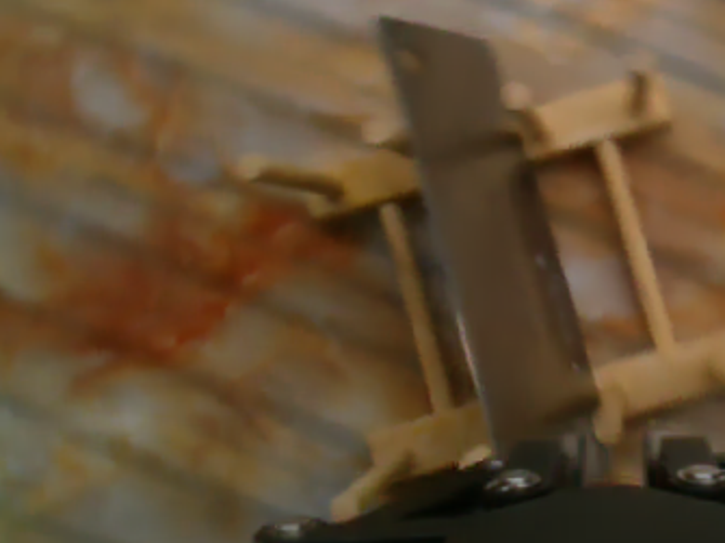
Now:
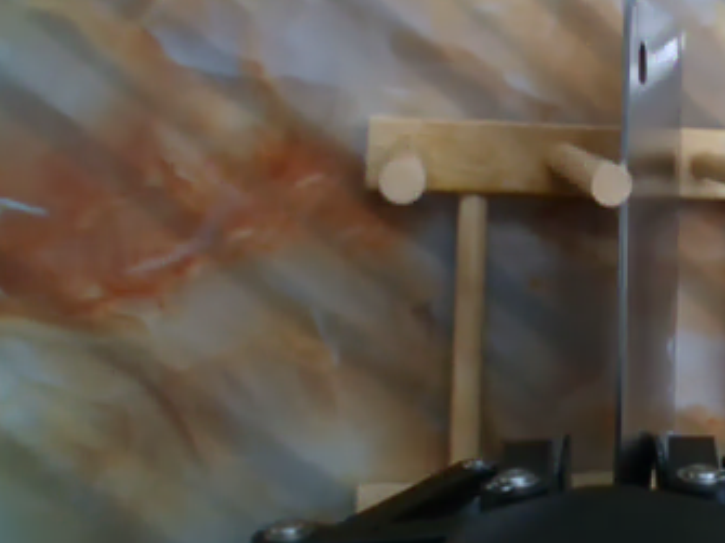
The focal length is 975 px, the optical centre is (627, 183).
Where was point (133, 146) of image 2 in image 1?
[169, 242]
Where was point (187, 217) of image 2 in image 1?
[213, 278]
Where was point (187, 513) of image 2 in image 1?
[267, 477]
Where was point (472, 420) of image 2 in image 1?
[437, 365]
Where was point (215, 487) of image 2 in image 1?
[280, 455]
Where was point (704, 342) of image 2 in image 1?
[597, 263]
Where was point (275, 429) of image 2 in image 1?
[308, 404]
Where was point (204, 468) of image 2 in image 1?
[269, 443]
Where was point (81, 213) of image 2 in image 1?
[149, 294]
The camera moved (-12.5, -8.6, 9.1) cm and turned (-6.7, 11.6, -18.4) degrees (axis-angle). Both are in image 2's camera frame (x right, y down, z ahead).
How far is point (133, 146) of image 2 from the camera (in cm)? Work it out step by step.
Match in image 1: (169, 242)
Lens distortion: small
Corrected for the turn = (169, 242) rotated by (6.7, -11.6, 18.4) degrees = (-79, -73)
Parallax in y = -73 - 146 = -219 px
Pixels from centre = -73 - 183 = -256 px
Depth = (focal length * move down - pixels from centre * move ahead) / parallax = (975 * (-8.6) - (-256) * 9.1) / (-219) = (-8385 - (-2329.6)) / (-219) = -6055.4 / (-219) = 27.7 cm
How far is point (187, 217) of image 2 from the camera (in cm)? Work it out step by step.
Match in image 1: (213, 278)
Lens distortion: small
Corrected for the turn = (213, 278) rotated by (6.7, -11.6, 18.4) degrees = (-36, -17)
Parallax in y = -17 - 217 = -234 px
Pixels from centre = -17 - 183 = -200 px
Depth = (focal length * move down - pixels from centre * move ahead) / parallax = (975 * (-8.6) - (-200) * 9.1) / (-234) = (-8385 - (-1820)) / (-234) = -6565 / (-234) = 28.1 cm
